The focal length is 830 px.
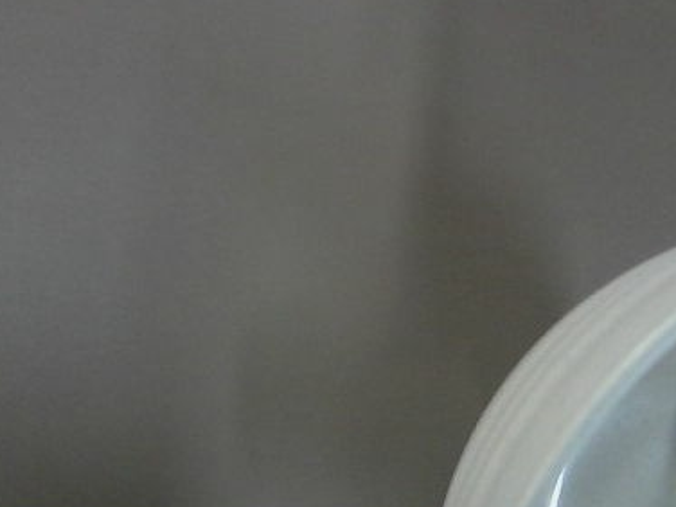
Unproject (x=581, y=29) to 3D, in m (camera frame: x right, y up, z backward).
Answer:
(0.063, 0.058, -0.216)

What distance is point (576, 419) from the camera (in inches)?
4.79

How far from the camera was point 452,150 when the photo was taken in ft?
0.700

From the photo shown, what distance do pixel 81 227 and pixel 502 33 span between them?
0.114 m

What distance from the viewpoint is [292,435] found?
0.214 metres

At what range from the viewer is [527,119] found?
0.709 feet

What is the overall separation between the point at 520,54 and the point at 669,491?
0.116 meters

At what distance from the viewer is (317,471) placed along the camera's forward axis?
0.708 feet

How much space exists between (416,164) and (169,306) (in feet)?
0.232

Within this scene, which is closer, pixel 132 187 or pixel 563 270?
pixel 132 187

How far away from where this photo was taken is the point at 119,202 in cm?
20.0

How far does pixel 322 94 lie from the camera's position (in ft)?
0.676

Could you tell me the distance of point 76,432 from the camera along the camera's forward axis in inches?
8.02

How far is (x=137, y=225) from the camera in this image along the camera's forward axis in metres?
0.201

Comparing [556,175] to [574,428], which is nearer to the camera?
[574,428]

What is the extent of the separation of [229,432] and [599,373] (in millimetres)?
112

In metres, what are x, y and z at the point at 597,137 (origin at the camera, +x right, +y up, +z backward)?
(0.069, 0.031, -0.220)

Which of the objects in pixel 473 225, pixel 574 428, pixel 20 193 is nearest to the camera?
pixel 574 428

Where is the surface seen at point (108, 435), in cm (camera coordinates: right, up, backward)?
(-5.6, -4.5, -20.5)

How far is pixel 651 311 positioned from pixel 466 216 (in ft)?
0.291

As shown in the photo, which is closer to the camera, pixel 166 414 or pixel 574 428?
pixel 574 428

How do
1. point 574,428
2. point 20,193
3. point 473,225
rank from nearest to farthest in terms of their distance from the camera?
point 574,428
point 20,193
point 473,225

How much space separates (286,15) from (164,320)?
7.9 centimetres
